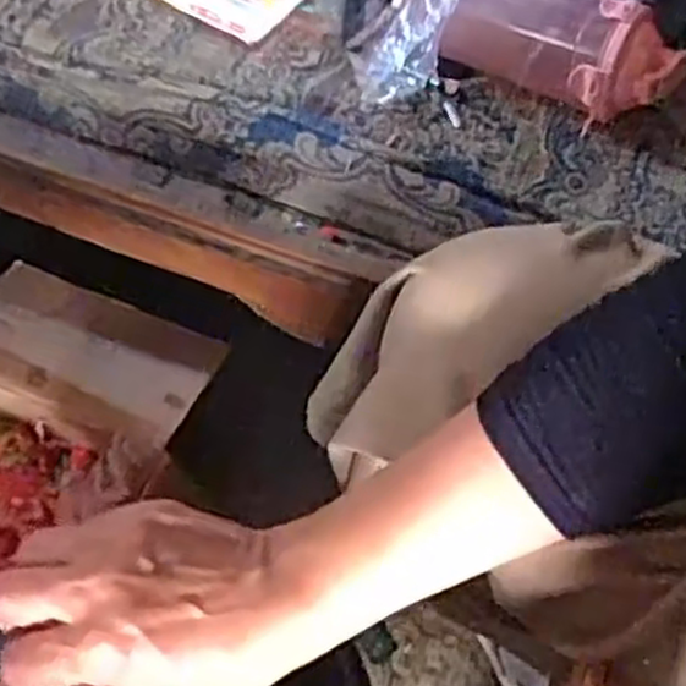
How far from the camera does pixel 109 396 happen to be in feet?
2.664

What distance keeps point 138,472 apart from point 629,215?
1.431ft

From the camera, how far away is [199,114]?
67.0cm

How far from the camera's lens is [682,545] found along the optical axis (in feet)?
1.376

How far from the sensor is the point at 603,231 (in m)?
0.477

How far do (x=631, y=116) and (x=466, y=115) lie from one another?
120mm

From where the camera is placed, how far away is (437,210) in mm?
640

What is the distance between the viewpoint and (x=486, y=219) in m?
0.629

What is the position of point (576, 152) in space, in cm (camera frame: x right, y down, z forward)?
(16.6, -13.6, 63.6)

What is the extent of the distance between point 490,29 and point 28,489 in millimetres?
536

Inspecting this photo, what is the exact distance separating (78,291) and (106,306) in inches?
1.20

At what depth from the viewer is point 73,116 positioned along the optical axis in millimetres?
705

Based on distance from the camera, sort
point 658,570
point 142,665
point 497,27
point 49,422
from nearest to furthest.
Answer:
point 142,665, point 658,570, point 497,27, point 49,422

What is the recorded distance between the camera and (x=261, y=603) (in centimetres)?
38.7

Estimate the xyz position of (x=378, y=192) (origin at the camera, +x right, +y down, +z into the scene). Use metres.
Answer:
(0.026, -0.107, 0.649)

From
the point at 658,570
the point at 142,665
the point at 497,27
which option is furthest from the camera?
the point at 497,27

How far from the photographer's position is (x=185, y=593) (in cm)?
38.0

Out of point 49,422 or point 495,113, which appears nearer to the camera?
point 495,113

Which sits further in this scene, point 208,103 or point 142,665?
point 208,103

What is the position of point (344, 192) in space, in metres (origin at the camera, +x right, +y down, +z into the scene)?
(0.002, -0.108, 0.657)

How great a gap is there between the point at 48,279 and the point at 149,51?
0.907 feet

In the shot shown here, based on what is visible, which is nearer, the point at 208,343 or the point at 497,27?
the point at 497,27

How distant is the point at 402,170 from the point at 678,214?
0.192 m
